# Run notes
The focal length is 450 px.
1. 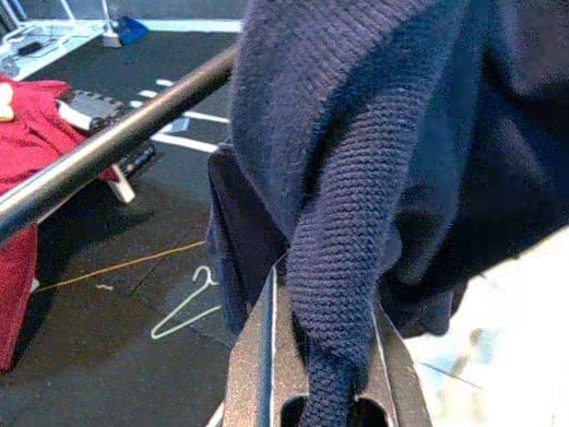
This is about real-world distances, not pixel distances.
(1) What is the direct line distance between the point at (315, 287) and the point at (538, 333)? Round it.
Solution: 120 cm
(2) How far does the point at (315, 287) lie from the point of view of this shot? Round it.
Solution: 7 cm
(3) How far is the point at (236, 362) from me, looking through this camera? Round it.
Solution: 7 cm
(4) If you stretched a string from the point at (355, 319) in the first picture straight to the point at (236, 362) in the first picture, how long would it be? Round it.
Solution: 2 cm
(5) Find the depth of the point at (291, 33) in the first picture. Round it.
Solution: 7 cm
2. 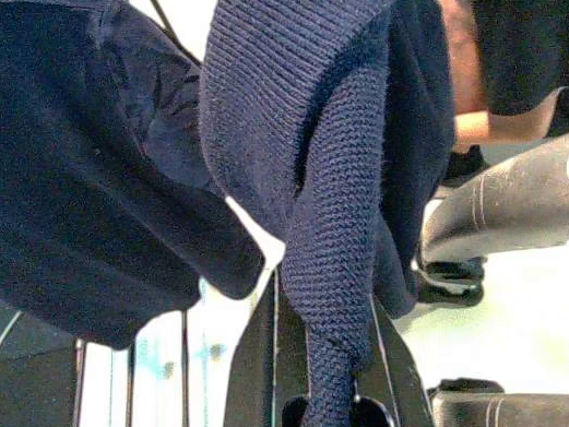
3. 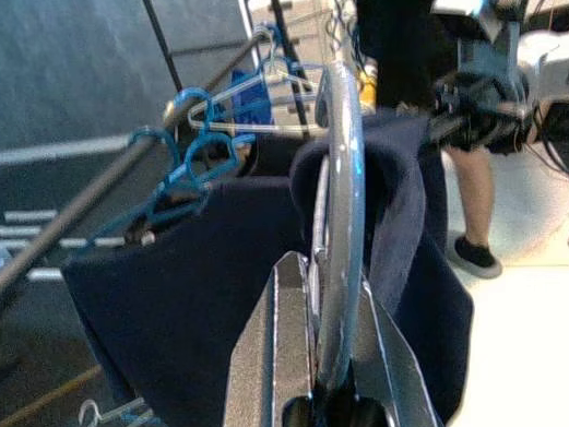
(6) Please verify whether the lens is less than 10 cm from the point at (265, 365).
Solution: Yes
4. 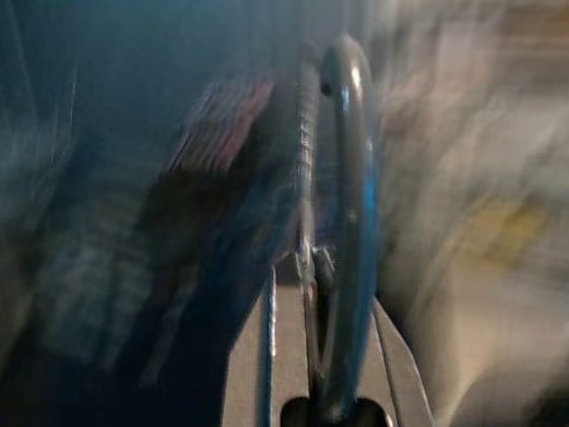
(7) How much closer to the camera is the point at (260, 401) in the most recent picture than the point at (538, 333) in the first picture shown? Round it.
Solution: 101 cm
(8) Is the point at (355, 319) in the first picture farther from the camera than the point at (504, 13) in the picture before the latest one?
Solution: No
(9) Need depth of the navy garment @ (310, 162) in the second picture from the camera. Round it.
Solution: 7 cm
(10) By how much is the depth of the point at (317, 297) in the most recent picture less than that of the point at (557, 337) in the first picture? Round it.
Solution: 98 cm
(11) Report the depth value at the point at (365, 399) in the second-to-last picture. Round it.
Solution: 7 cm
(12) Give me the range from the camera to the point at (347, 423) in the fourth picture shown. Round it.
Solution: 7 cm
